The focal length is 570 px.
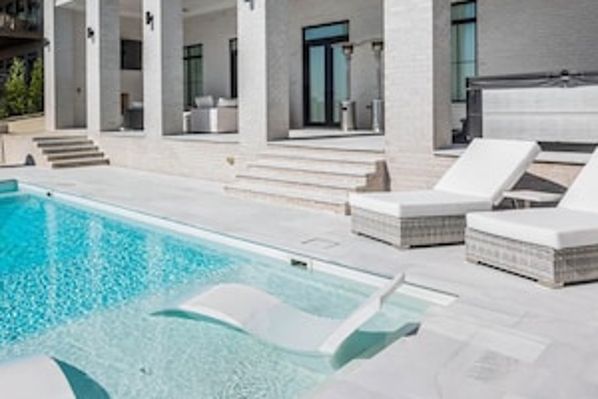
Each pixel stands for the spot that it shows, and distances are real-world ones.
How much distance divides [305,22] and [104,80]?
17.9ft

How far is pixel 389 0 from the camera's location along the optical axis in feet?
26.4

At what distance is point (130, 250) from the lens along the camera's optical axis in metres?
6.62

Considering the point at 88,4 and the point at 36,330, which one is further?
the point at 88,4

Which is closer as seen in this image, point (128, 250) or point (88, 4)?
point (128, 250)

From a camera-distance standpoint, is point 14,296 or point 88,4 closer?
point 14,296

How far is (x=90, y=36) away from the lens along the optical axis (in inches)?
529

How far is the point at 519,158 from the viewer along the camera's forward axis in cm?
667

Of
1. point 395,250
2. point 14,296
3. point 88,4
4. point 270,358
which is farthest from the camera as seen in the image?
point 88,4

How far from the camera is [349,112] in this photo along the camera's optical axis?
45.7 feet

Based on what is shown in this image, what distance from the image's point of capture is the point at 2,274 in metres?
5.55

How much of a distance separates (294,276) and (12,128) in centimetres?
1314

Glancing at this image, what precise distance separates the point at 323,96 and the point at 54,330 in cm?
1167

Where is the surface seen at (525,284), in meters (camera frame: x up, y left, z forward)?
(-0.63, -1.72, 5.19)

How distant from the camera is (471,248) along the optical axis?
5760mm

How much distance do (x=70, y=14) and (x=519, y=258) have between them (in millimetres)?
14104

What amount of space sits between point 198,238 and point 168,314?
2395 mm

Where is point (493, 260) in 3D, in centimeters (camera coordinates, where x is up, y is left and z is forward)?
(-48, -161, 555)

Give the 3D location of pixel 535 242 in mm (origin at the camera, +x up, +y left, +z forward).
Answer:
(-294, -1810, 5174)

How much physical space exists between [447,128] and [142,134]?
7.93 meters

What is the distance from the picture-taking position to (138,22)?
63.2ft

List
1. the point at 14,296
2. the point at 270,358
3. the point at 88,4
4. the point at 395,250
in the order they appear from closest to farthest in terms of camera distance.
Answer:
the point at 270,358
the point at 14,296
the point at 395,250
the point at 88,4

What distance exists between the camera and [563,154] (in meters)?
7.33
